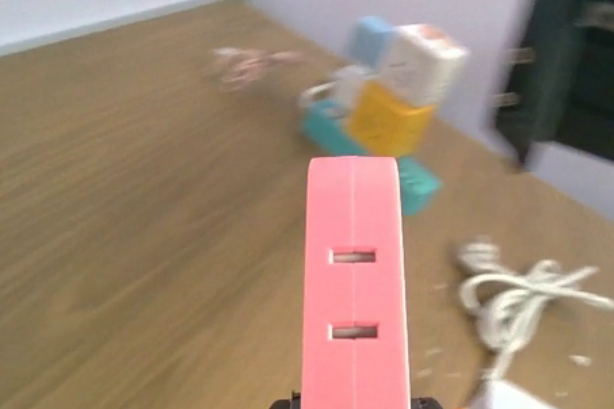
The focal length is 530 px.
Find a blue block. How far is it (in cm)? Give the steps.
Location: (373, 33)
Opposite edges: (358, 61), (379, 18)
Size in the image = √((379 − 358)² + (61 − 18)²) = 48 px
Real size ≈ 4.6 cm
Distance = focal length × real size ÷ size in the image = 530 × 4.6 ÷ 48 = 50.8 cm
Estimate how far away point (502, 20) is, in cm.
71.9
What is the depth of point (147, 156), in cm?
44.3
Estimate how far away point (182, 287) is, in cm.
36.2
